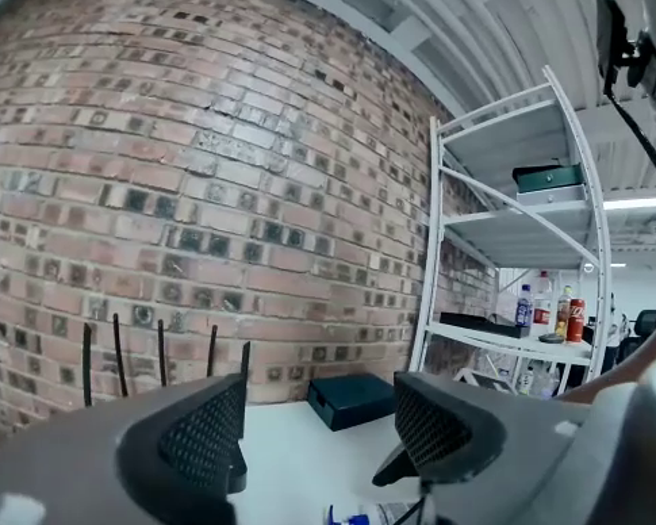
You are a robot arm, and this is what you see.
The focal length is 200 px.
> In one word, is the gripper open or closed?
Open
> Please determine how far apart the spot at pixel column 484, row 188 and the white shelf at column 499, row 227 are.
7.1 in.
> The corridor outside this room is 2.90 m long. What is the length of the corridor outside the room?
2.90 m
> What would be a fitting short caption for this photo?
Gripper facing a brick wall
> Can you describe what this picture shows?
A wide-angle view shows a gripper's two dark fingers over a white surface with a dark box, in front of a brick wall and a white metal shelving unit holding bottles and a red can.
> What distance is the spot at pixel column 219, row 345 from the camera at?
16.1 in.
